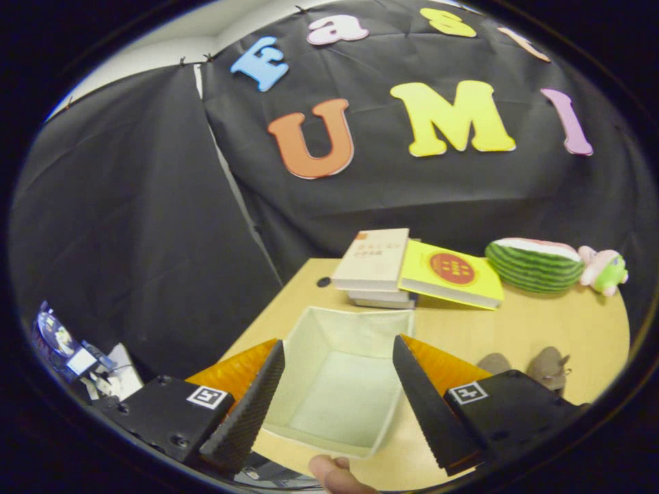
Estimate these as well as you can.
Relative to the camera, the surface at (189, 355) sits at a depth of 75.4 cm.
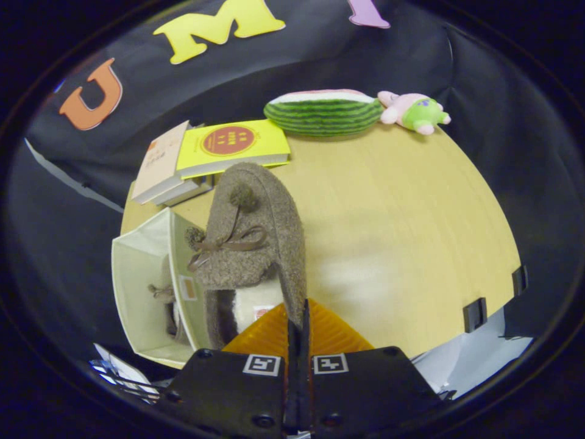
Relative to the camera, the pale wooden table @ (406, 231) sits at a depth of 34.6 cm.
